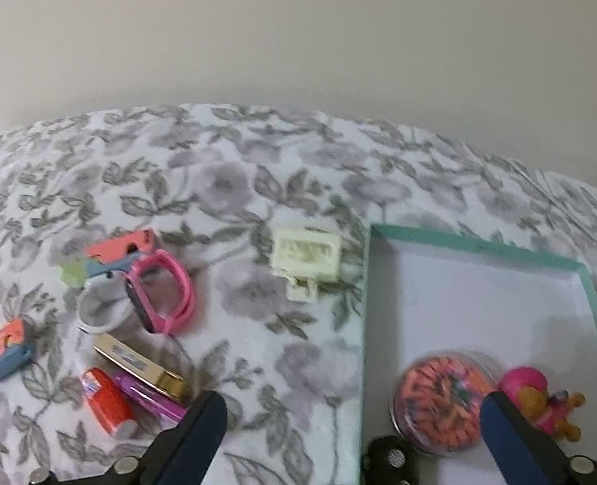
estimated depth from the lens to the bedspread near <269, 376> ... 22 centimetres
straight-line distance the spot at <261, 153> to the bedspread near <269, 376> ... 26 centimetres
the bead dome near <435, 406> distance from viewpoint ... 18 centimetres
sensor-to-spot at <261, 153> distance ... 39 centimetres
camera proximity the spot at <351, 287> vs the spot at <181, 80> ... The spot at <351, 287>
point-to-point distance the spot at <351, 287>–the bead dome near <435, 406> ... 12 centimetres
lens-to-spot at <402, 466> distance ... 15 centimetres
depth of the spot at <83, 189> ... 36 centimetres
